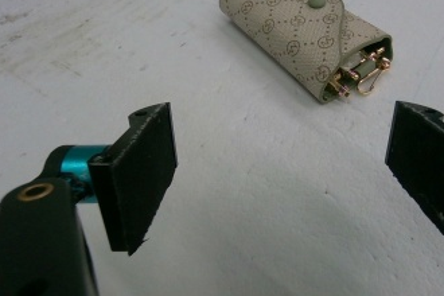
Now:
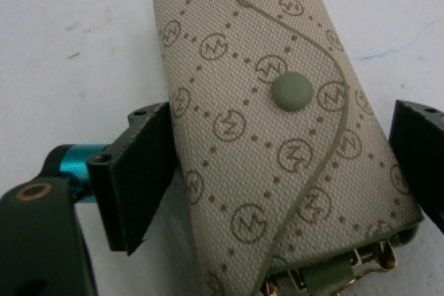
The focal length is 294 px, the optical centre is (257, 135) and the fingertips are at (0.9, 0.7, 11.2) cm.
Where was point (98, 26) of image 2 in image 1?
[188, 30]
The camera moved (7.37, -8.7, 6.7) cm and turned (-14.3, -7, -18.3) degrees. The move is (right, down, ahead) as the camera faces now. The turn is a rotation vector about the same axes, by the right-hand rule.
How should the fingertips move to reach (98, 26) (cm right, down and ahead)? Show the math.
Same point in image 1: (188, 30)
Lens distortion: small
Corrected for the turn = (188, 30) rotated by (14.3, 7, 18.3) degrees = (271, -73)
Parallax in x = 271 - 98 = 173 px
Pixels from centre = 271 - 257 = 14 px
Depth = (focal length · move right - pixels from centre · move ahead) / parallax = (294 · 7.37 - 14 · 6.7) / 173 = (2166.78 - 93.8) / 173 = 2072.98 / 173 = 12.0 cm
Right of the camera = (x - centre x) · depth / focal length = (98 - 257) · 12.0 / 294 = -6.5 cm
Down from the camera = (y - centre y) · depth / focal length = (26 - 135) · 12.0 / 294 = -4.4 cm
From the fingertips = (right, down, depth) - fingertips = (-6.5, -4.4, 12.0) - (0.9, 0.7, 11.2) = (-7.4, -5.1, 0.8) cm
Is that point where the fingertips would close? no
